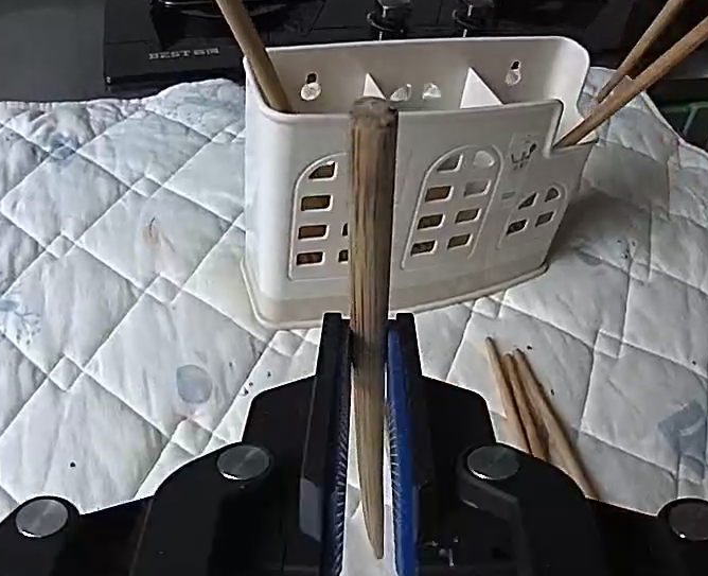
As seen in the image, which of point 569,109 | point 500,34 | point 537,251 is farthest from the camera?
point 500,34

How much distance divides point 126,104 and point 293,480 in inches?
19.21

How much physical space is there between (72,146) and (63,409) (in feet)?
0.751

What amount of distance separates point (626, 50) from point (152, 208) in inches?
24.89

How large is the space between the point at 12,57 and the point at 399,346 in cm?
62.7

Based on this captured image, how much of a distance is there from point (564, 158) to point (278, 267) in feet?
0.549

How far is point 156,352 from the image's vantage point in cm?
34.8

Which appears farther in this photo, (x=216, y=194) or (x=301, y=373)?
(x=216, y=194)

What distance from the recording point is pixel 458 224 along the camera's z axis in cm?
34.9

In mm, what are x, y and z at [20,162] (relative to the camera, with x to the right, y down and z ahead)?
(-249, -84, 436)

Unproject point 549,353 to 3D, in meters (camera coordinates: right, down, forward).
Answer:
(0.116, 0.042, 0.378)

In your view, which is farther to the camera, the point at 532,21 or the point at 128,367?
the point at 532,21

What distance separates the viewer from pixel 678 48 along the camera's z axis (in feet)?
0.847

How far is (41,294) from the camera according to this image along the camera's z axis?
362 mm

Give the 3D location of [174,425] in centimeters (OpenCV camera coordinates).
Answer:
(-9.1, 7.2, 32.1)

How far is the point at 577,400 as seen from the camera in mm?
358

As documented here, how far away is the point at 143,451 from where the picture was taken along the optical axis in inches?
12.12

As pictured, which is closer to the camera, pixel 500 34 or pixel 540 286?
pixel 540 286

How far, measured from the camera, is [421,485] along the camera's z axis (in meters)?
0.081

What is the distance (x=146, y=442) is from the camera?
312 mm

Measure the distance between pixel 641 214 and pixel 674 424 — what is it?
0.195 meters

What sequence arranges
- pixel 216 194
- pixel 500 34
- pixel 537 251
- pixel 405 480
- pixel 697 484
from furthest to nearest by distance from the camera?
pixel 500 34 → pixel 216 194 → pixel 537 251 → pixel 697 484 → pixel 405 480

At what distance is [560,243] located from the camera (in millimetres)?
447
